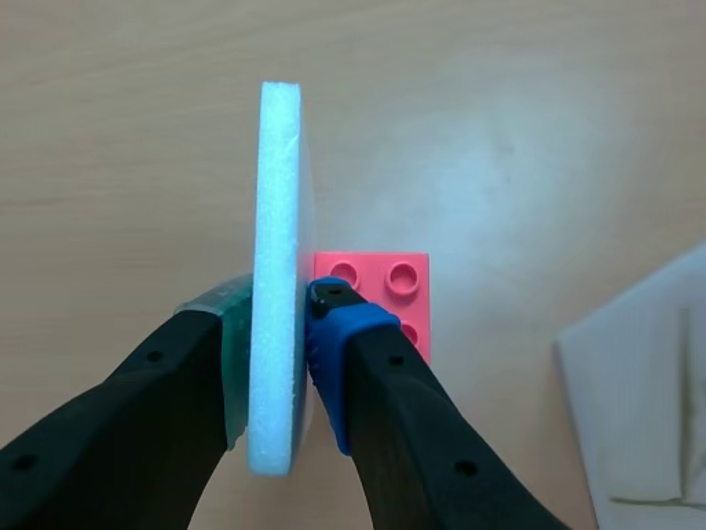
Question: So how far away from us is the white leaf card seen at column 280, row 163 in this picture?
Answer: approximately 4 inches

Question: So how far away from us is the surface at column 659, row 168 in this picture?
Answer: approximately 8 inches

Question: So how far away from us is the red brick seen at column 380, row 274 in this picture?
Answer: approximately 6 inches

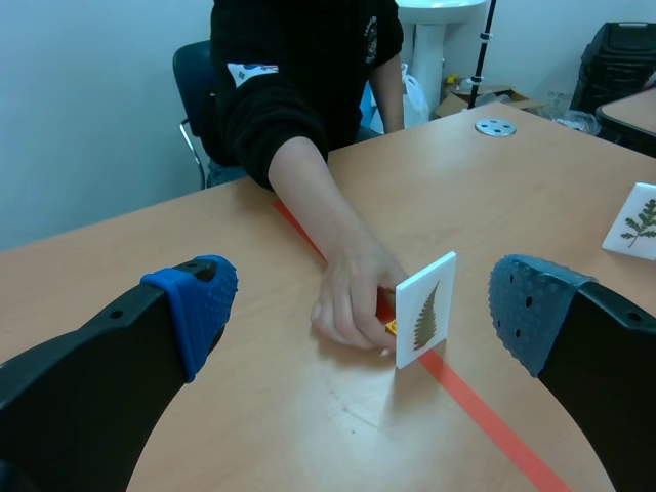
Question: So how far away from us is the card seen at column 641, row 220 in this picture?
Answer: approximately 18 inches

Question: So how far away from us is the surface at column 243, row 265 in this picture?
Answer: approximately 19 inches

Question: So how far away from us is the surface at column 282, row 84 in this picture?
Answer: approximately 23 inches

